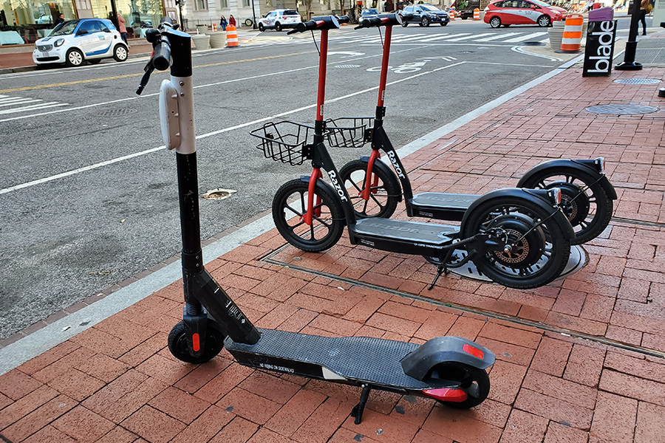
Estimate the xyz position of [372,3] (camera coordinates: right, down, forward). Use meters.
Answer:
(4.54, -25.05, 62.62)

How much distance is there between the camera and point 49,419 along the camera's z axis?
2.59 metres

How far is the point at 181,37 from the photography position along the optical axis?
2.23 meters

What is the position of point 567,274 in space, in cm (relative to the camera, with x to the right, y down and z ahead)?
(160, 36, 373)

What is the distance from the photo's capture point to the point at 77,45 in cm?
2030

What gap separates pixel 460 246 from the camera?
3.51 m

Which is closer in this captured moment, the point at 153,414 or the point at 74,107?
the point at 153,414

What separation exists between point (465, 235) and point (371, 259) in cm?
87

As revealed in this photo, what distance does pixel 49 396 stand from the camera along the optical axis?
2760mm

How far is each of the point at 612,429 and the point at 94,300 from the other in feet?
10.5

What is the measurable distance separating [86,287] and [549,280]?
3.17 m

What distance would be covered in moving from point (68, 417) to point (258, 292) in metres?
1.43

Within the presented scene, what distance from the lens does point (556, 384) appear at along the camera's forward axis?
2658mm

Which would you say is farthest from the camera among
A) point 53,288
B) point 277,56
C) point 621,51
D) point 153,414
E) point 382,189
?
point 277,56

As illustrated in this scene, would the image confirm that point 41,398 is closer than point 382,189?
Yes

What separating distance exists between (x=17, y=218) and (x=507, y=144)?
19.1 feet

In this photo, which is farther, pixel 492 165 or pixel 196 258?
pixel 492 165

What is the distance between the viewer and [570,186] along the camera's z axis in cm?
384

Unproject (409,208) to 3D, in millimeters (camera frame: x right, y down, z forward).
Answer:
(617, -103, 4363)

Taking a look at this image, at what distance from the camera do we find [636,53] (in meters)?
16.6

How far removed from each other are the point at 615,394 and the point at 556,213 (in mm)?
1076

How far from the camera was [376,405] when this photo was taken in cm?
260

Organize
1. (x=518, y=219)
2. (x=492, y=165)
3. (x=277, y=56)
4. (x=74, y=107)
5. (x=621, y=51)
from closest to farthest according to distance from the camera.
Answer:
(x=518, y=219)
(x=492, y=165)
(x=74, y=107)
(x=621, y=51)
(x=277, y=56)
